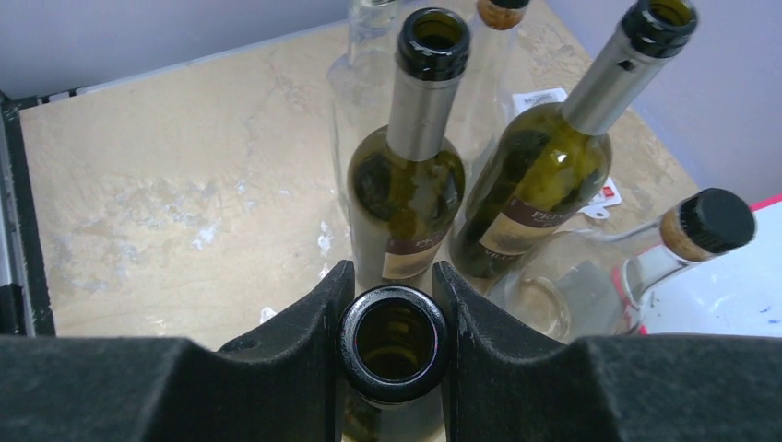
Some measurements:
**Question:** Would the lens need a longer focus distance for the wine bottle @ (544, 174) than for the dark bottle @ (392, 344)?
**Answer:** yes

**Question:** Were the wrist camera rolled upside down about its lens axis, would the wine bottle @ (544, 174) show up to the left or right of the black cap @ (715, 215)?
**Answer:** right

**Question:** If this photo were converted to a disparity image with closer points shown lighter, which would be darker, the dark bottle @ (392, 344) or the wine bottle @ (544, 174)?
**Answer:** the wine bottle

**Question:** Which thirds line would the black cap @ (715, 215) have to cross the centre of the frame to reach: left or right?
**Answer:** left

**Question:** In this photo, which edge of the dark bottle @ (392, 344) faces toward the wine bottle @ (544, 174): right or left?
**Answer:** right

